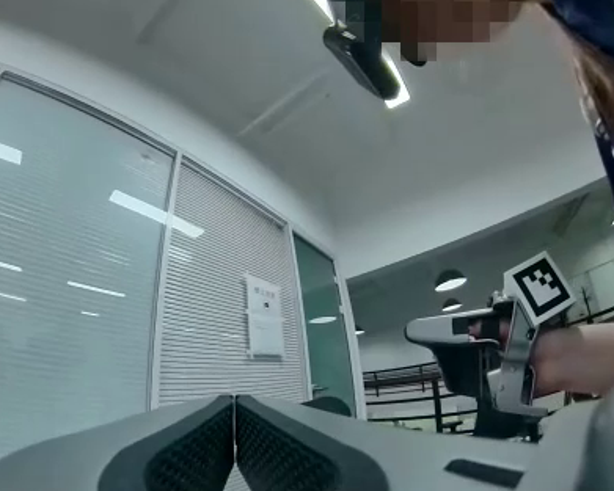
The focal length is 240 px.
what depth is point (410,278) at
I need it in feet.
Roughly 19.7 ft from the viewpoint.
How far apart are point (410,278) and point (317,405) in real space, point to point in feet?
Close to 18.9 ft.
I want to know how far point (95,272) is from the camera. I need it in feet.
Approximately 2.0 ft.
For this photo, is point (40,251) or point (317,405) closer to the camera?
Point (40,251) is nearer the lens.
How far does the camera sit from point (361,413) in feet?
Approximately 6.9 ft.
Which is closer: point (277,193), point (352,201)?
That would be point (277,193).
what is distance between point (277,193) and point (352,201)
I need it in feet.
Roughly 4.5 ft in a straight line.
